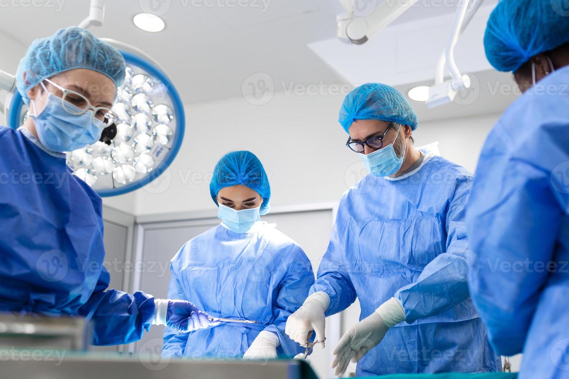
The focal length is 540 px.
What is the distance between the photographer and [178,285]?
7.44 ft

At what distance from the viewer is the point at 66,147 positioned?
151 cm

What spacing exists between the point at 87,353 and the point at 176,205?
11.8 ft

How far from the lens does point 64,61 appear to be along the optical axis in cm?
151

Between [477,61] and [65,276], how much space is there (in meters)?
2.39

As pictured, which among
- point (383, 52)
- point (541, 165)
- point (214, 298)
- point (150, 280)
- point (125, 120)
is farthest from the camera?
point (150, 280)

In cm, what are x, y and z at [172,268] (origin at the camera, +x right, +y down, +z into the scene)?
(-48, 34, 233)

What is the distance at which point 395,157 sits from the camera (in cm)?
182

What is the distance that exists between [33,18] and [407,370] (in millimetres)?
2980

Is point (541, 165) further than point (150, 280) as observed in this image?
No

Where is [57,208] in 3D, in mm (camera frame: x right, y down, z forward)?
(-618, 51, 1467)

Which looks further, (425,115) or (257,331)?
(425,115)

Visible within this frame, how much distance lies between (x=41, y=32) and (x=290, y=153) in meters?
1.82

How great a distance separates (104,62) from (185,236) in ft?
8.69

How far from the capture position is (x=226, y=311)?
6.93ft

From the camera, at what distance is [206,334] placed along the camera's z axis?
2076mm

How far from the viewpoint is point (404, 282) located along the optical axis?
170 centimetres

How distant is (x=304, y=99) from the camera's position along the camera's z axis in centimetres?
402

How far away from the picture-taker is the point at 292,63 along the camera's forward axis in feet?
12.3

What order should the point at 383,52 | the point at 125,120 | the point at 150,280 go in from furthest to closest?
the point at 150,280 → the point at 383,52 → the point at 125,120

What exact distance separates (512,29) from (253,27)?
2.45 metres

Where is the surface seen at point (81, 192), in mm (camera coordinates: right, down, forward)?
(-587, 8, 1562)

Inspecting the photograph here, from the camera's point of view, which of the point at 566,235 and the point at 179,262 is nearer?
the point at 566,235
